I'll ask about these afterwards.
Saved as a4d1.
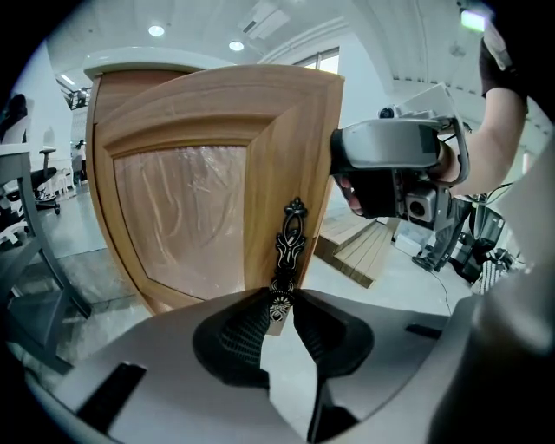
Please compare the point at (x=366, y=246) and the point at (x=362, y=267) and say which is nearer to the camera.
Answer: the point at (x=362, y=267)
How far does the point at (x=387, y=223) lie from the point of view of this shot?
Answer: 200.9 centimetres
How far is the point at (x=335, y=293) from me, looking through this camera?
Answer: 73.1 centimetres
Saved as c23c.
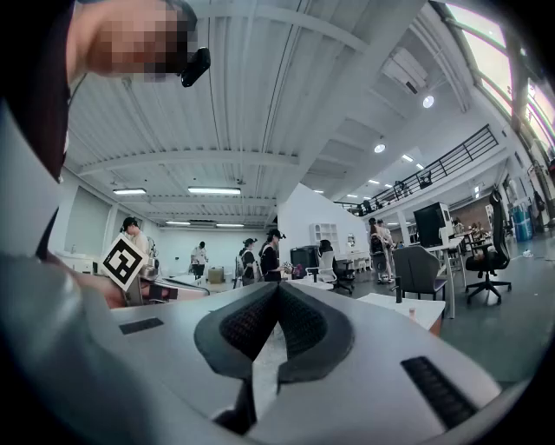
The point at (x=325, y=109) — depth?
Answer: 135.0 centimetres
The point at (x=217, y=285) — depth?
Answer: 478.0 centimetres
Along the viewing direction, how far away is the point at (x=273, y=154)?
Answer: 223.8 centimetres
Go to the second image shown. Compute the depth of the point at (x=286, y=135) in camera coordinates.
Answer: 190.2 centimetres
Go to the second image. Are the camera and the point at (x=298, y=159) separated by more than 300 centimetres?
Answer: no
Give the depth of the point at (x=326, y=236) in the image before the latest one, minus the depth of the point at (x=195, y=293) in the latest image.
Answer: 78.7 centimetres
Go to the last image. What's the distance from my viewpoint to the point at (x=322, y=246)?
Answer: 281.8 centimetres
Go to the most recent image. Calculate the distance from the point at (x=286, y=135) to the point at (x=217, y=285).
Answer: 568.1 centimetres
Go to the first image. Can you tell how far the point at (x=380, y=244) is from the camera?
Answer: 122.0 centimetres
